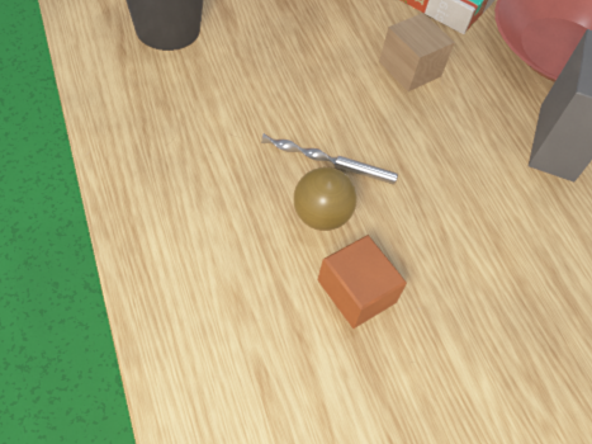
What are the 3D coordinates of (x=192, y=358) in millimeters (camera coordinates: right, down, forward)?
(-62, 81, 375)

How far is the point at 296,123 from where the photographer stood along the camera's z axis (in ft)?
1.586

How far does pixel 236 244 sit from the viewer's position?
1.379 ft

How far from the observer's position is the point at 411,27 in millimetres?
502

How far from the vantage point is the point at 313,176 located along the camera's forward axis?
16.01 inches

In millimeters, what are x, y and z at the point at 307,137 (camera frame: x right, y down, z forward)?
(9, -64, 477)

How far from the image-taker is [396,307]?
40.6 cm

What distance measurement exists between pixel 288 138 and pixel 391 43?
11.9cm

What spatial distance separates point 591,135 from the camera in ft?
1.435

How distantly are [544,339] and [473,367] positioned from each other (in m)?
0.055

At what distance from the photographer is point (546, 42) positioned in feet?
1.834

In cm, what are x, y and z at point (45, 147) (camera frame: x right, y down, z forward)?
(-56.4, -16.6, 142.0)

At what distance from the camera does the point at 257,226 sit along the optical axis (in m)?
0.430

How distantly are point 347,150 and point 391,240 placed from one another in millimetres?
83

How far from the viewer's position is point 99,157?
1.471 feet

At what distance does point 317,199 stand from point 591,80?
0.204 metres
